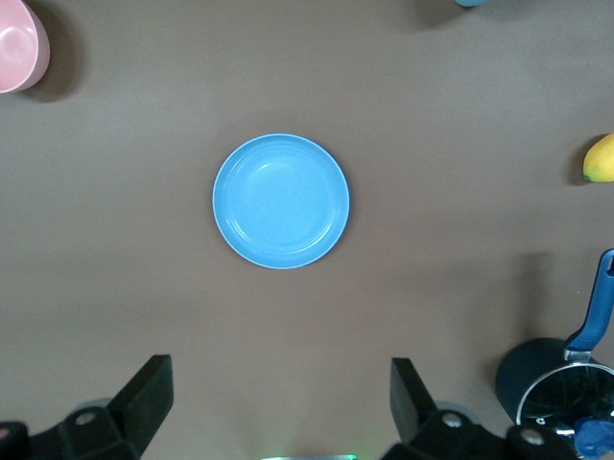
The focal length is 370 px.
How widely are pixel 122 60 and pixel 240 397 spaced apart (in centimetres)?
56.3

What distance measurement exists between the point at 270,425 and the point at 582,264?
582 millimetres

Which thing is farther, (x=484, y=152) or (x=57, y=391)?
(x=57, y=391)

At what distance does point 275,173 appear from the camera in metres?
0.55

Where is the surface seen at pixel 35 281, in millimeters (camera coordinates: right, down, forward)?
(-448, 82, 602)

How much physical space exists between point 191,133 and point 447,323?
497 mm

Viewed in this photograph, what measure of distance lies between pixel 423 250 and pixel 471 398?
0.925ft

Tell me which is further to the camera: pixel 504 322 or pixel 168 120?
pixel 504 322

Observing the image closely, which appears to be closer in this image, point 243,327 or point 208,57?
point 208,57

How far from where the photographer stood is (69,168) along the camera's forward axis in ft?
1.83

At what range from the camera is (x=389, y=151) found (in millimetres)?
542

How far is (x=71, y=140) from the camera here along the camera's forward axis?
0.55 m

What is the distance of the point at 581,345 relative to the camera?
0.52m

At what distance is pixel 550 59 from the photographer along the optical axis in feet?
1.67

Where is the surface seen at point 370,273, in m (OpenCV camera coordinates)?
(0.096, 0.066, 0.585)

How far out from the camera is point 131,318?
613 mm

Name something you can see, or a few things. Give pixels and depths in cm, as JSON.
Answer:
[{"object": "blue plate", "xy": [281, 201], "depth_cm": 55.8}]

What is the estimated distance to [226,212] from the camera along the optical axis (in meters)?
0.56
